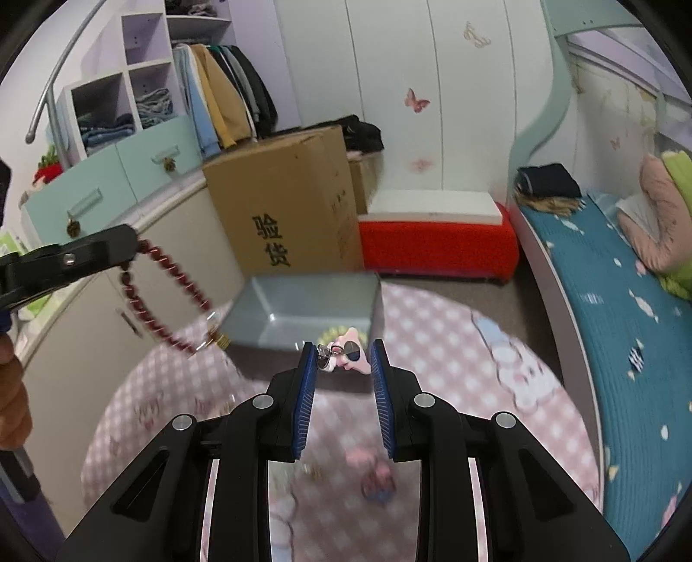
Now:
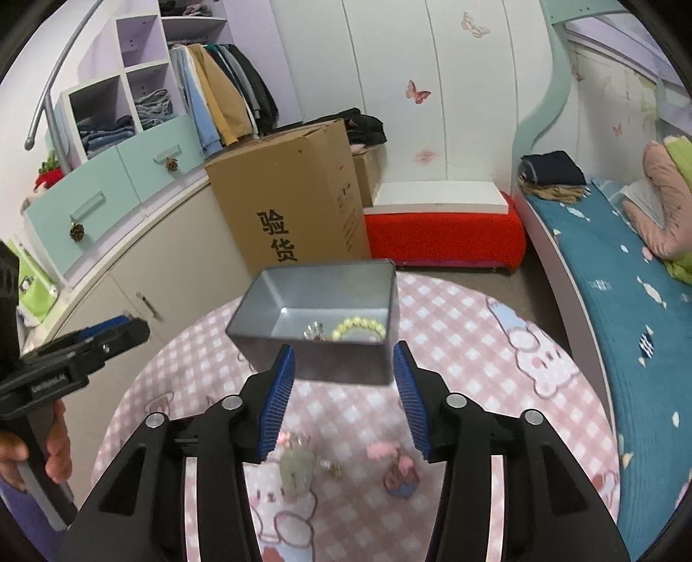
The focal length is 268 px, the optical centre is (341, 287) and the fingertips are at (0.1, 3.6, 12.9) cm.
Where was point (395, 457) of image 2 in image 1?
[373, 464]
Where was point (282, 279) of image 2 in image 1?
[271, 287]
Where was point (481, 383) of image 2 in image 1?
[461, 395]
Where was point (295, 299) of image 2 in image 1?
[282, 307]
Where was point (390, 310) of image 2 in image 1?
[373, 321]
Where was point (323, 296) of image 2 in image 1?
[309, 305]
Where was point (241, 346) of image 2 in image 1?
[229, 350]
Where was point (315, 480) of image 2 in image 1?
[296, 483]
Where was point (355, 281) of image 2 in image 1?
[340, 291]
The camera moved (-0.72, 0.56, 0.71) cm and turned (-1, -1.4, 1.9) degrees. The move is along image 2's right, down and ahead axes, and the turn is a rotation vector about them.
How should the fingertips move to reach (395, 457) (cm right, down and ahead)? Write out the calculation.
Match in image 1: (373, 464)
Lens distortion: too large to triangulate
Depth ~ 17.5 cm
Right of the camera ~ 4.2 cm
Down from the camera ~ 13.2 cm
From the fingertips = (right, down, depth) - fingertips = (4.2, 13.2, 17.5) - (0.1, 3.6, 12.9) = (4.1, 9.6, 4.6) cm
Between the fingers? no
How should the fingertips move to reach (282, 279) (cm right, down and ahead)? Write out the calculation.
Match in image 1: (271, 287)
Lens distortion: small
With the camera's turn undone = (271, 287) rotated by (1, 1.4, -1.9) degrees = (278, 285)
Disparity in y = 285 - 279 = 6 px, too small to triangulate
Depth ~ 28.7 cm
Right of the camera = (x - centre x) * depth / focal length = (282 - 341) * 28.7 / 268 = -6.3 cm
Down from the camera = (y - centre y) * depth / focal length = (279 - 287) * 28.7 / 268 = -0.9 cm
From the fingertips = (right, down, depth) - fingertips = (-6.3, -0.9, 28.7) - (0.1, 3.6, 12.9) = (-6.4, -4.5, 15.8) cm
Between the fingers? no
